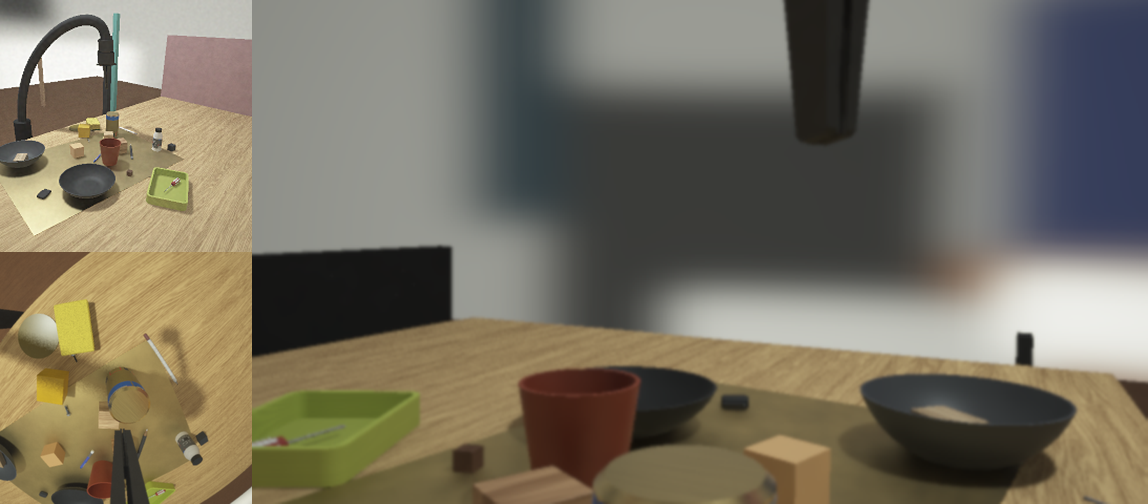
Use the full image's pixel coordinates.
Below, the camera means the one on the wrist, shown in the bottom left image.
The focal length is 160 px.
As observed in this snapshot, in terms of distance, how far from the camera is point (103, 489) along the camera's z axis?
0.394 metres

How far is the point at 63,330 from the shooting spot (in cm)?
27.4

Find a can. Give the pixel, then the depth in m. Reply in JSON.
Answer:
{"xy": [126, 396], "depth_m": 0.239}

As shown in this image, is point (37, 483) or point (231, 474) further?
point (231, 474)

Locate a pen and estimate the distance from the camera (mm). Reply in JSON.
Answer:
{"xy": [160, 357], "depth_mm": 350}

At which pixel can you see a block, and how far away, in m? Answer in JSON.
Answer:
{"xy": [52, 386], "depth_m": 0.284}

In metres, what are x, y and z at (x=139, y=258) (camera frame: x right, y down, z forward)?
(0.035, -0.255, 0.283)

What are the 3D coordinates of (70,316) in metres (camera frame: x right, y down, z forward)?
(-0.099, -0.112, 0.268)

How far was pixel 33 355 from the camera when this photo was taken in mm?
309

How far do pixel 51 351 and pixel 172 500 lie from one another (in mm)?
779

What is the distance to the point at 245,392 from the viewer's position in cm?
44.4

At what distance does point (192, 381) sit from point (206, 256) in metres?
0.327

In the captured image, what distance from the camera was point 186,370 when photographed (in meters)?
0.380

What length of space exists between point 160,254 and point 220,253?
0.190m

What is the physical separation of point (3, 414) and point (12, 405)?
0.165 feet

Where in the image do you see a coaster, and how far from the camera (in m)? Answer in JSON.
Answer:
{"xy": [38, 336], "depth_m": 0.298}

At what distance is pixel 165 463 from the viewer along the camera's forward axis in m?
0.475

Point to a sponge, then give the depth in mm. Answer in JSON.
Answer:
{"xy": [74, 327], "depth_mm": 276}

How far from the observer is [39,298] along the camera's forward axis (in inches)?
10.91

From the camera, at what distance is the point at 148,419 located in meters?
0.405

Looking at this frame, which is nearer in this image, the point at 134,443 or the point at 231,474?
the point at 134,443

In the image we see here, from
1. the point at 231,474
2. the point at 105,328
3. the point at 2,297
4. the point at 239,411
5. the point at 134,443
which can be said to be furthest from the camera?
the point at 2,297

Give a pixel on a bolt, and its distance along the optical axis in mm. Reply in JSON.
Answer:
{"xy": [67, 411], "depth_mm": 357}
